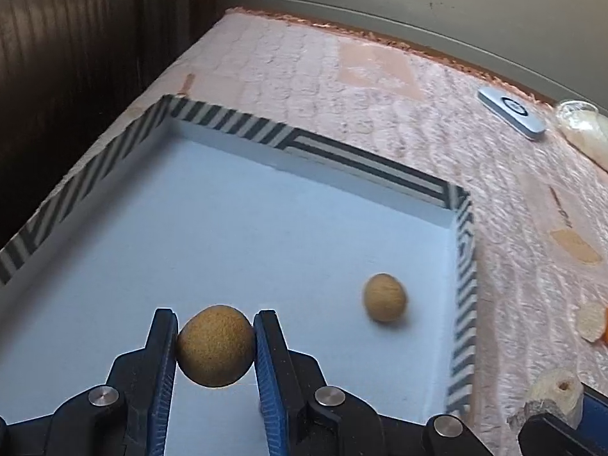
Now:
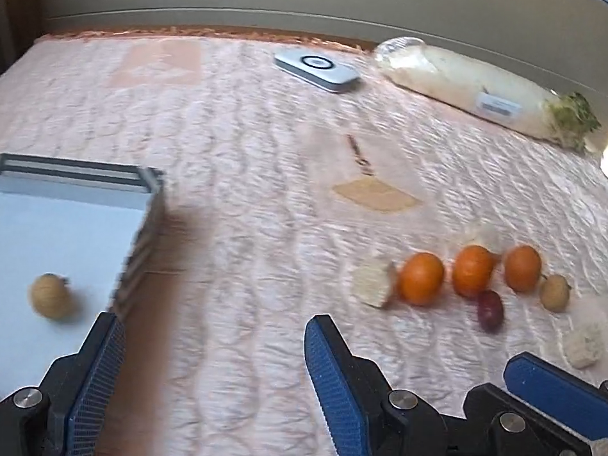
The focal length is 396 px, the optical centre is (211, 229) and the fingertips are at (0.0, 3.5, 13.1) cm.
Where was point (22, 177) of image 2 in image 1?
[308, 158]
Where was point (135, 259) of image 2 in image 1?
[470, 274]
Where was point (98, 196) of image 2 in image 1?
[392, 199]
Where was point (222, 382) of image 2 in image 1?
[513, 392]
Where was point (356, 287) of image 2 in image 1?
[578, 324]
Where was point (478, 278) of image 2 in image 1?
out of view
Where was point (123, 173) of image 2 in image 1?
[429, 184]
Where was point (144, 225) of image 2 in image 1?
[463, 244]
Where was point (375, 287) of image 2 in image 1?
[594, 325]
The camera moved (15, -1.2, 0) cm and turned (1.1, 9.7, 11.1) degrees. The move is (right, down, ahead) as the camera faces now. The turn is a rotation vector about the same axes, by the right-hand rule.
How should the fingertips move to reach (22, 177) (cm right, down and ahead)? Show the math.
Same point in image 1: (308, 158)
Lens distortion: too large to triangulate
Estimated depth ~ 26.4 cm
Right of the camera ~ -13.8 cm
Down from the camera ~ -3.9 cm
From the fingertips = (right, down, depth) - fingertips = (-13.8, -3.9, 26.4) - (0.0, 3.5, 13.1) = (-13.8, -7.4, 13.3) cm
Between the fingers? no
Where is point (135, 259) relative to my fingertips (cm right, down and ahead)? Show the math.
Same point in image 1: (470, 274)
Lens distortion: too large to triangulate
Estimated depth ~ 20.3 cm
Right of the camera = (x - centre x) * depth / focal length = (135 - 211) * 20.3 / 396 = -3.9 cm
Down from the camera = (y - centre y) * depth / focal length = (259 - 229) * 20.3 / 396 = 1.5 cm
From the fingertips = (right, down, depth) - fingertips = (-3.9, 1.5, 20.3) - (0.0, 3.5, 13.1) = (-3.9, -2.0, 7.2) cm
Between the fingers? no
